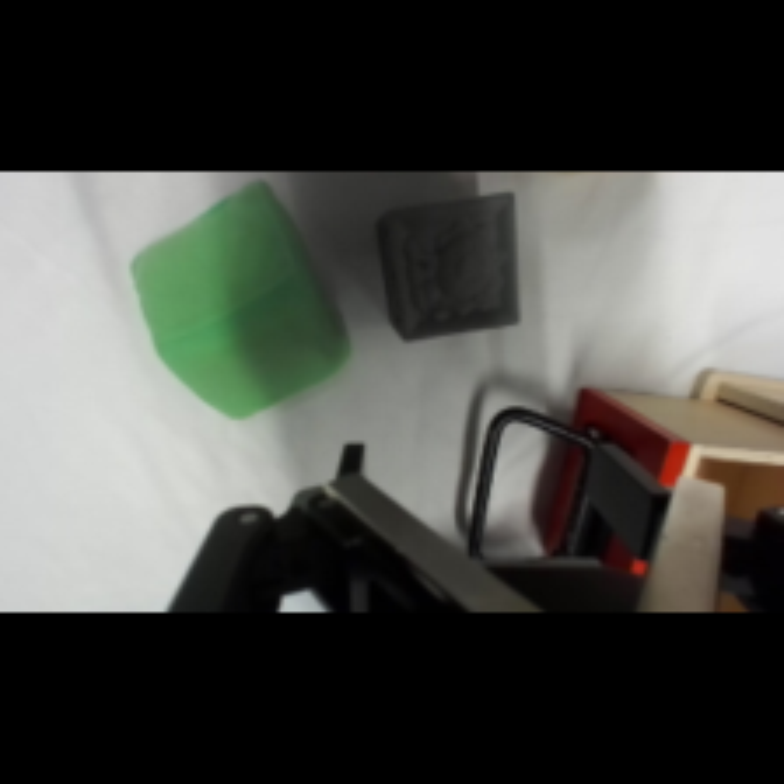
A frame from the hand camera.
Question: Could you tell me whether the green block would fit into a gap 0.04 meters wide?
Answer: No.

